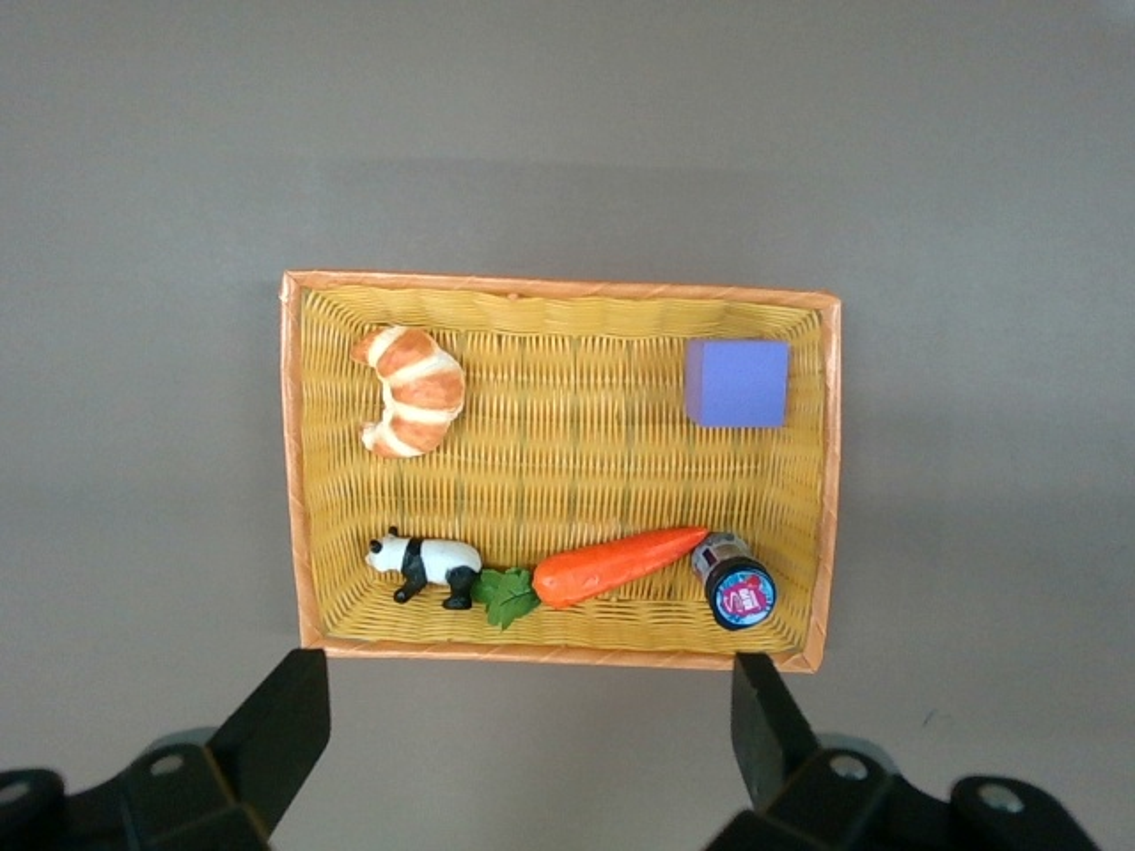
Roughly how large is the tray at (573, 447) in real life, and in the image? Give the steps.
True span ≈ 39.7 cm
Opposite edges: (285, 461), (838, 480)
Apparent span = √((838 − 285)² + (480 − 461)²) = 553 px
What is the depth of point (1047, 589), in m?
0.58
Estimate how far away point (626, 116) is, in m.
0.53
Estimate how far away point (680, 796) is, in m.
0.60
